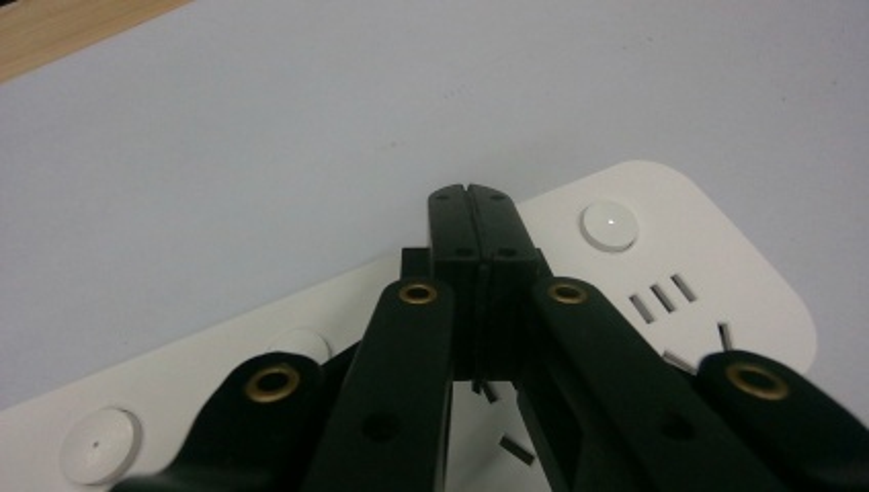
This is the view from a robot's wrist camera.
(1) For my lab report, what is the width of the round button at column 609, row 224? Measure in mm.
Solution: approximately 15 millimetres
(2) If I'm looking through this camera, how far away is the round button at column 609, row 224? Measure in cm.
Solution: approximately 11.8 centimetres
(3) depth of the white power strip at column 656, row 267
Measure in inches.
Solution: approximately 4.5 inches
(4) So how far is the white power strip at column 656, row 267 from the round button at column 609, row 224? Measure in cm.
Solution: approximately 1.6 centimetres
